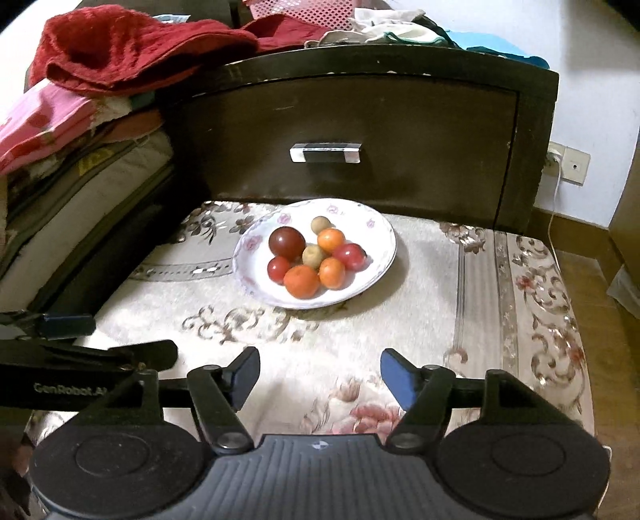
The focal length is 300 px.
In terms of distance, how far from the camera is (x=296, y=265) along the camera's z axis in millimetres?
295

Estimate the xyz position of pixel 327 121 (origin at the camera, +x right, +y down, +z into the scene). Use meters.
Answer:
(0.006, -0.193, 0.321)

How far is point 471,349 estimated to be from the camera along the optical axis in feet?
0.775

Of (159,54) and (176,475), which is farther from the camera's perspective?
(159,54)

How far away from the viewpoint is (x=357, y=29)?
333mm

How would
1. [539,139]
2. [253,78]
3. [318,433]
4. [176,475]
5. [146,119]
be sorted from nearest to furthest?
[176,475] → [318,433] → [539,139] → [253,78] → [146,119]

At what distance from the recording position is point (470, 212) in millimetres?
340

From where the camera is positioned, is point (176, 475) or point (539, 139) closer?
point (176, 475)

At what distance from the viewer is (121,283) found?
1.197 ft

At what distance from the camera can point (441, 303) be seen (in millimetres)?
277

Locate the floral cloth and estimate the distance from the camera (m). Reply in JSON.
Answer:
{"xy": [432, 288], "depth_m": 0.292}

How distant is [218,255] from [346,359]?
0.746 feet

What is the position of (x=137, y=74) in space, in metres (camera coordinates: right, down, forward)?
(-0.231, -0.261, 0.250)

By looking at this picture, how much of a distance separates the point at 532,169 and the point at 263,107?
13.35 inches

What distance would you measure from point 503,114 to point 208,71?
0.366 m

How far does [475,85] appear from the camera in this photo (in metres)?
0.229

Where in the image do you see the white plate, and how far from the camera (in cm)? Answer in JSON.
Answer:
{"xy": [380, 236], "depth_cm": 32.7}

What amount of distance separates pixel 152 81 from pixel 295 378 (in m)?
0.398

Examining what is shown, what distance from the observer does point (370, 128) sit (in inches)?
12.23
